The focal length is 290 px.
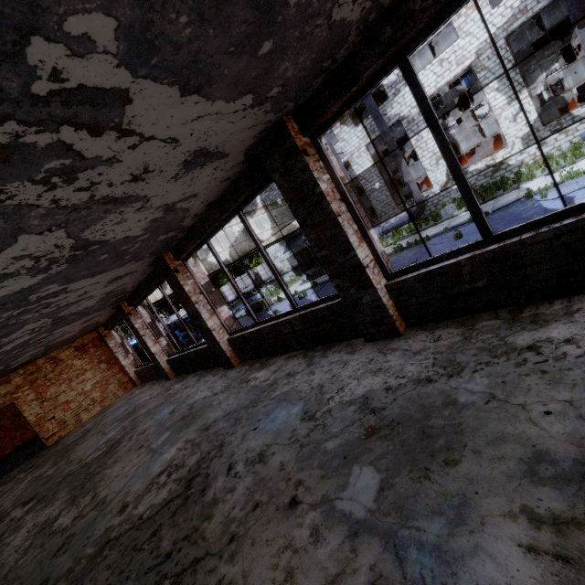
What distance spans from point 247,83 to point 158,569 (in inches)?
168

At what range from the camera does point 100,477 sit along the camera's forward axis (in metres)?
5.26

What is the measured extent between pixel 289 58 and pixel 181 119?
109 centimetres

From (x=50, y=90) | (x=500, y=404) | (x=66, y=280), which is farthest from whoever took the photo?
(x=66, y=280)

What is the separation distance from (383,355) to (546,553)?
8.13 feet

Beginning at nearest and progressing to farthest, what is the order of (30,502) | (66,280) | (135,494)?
(135,494), (66,280), (30,502)

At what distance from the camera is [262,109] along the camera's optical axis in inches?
124

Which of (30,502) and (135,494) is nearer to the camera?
(135,494)

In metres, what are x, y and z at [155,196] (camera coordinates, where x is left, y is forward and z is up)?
(1.73, 3.71, 1.22)

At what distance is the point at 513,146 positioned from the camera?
56.3 feet

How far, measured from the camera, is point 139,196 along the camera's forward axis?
3479 millimetres

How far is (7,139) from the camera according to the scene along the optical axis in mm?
1795

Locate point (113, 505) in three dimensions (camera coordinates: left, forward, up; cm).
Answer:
(243, 398, -290)

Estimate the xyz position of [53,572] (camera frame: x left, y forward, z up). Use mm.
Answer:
(2691, 3293, -3154)

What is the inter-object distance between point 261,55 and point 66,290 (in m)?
5.23

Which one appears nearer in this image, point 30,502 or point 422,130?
point 30,502

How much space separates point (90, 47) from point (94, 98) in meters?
0.37

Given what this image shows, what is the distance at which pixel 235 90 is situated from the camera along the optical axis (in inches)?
102

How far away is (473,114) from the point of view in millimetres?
31484

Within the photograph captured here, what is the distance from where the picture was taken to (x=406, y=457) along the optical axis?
85.5 inches

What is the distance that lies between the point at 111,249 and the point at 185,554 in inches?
163

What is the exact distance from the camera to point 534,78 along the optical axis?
4375 centimetres

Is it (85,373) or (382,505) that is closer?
(382,505)
